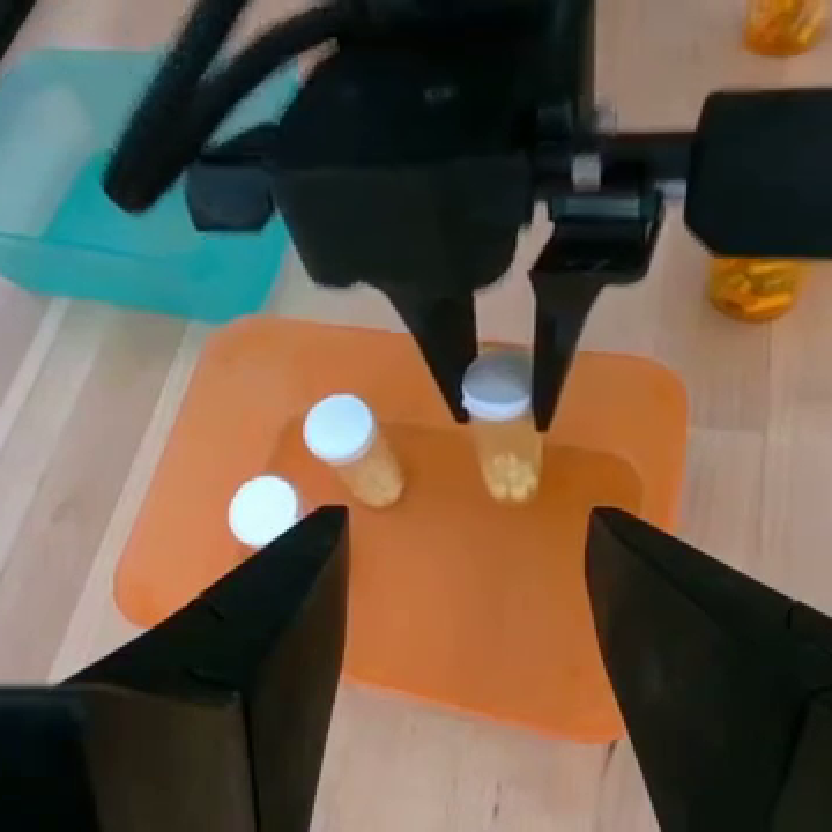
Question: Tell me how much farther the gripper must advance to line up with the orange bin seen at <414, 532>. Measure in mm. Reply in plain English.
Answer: Along the tool axis, the orange bin seen at <414, 532> sits beyond the tool tip by 191 millimetres.

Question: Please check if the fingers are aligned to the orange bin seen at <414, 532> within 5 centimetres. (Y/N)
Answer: N

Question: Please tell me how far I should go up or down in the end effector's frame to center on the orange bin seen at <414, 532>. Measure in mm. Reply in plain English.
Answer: The TCP, moving up or down in gripper coordinates to center on the orange bin seen at <414, 532>, needs to go 99 millimetres down.

